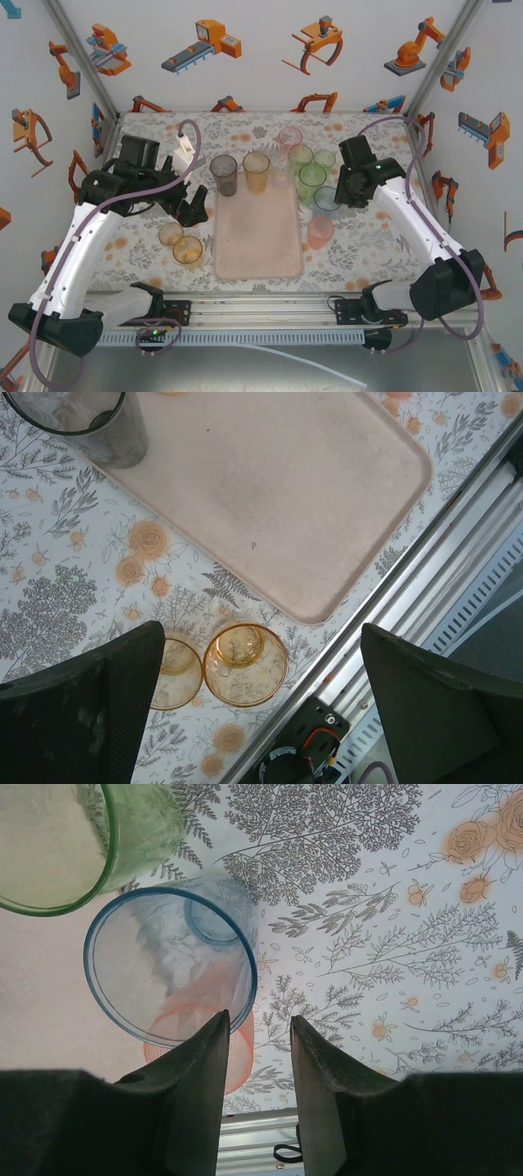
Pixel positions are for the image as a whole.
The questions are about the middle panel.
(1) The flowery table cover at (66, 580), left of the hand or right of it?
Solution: Left.
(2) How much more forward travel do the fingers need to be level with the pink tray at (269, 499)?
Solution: 24.6 cm.
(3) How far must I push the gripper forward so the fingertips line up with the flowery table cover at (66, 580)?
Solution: 15.5 cm.
